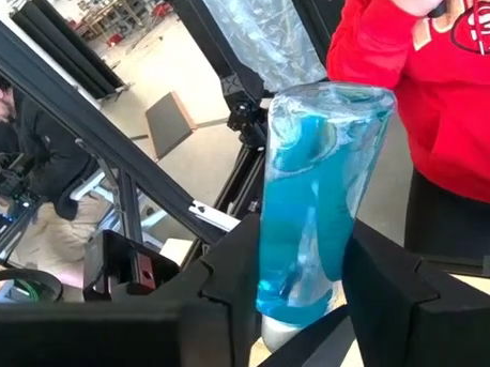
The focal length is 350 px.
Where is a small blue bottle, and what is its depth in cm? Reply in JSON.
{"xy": [327, 120], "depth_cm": 7.7}
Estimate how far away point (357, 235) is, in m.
0.09
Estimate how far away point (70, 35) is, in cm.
307.3
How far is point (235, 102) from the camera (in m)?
0.66
